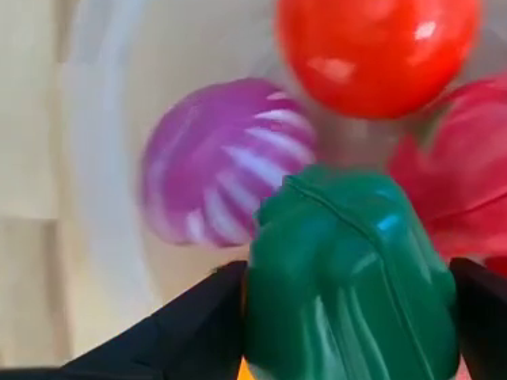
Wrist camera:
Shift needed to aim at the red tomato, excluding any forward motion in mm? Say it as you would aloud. three millimetres right; sixty millimetres up
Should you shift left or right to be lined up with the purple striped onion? left
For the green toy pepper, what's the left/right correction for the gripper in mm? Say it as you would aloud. four millimetres left
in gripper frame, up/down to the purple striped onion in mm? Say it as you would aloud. twenty-five millimetres up
